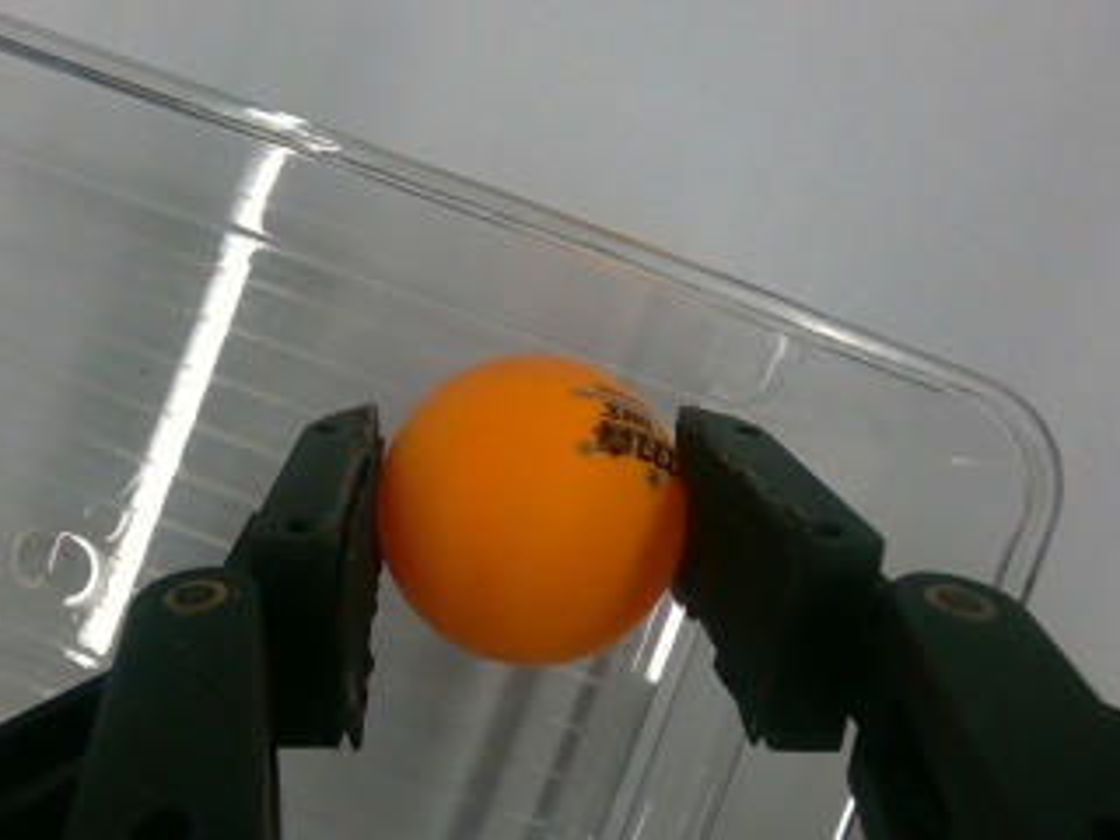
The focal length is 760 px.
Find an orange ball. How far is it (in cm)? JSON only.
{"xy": [530, 491], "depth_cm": 7.5}
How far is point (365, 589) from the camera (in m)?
0.08
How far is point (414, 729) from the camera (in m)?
0.16
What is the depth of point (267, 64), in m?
0.16
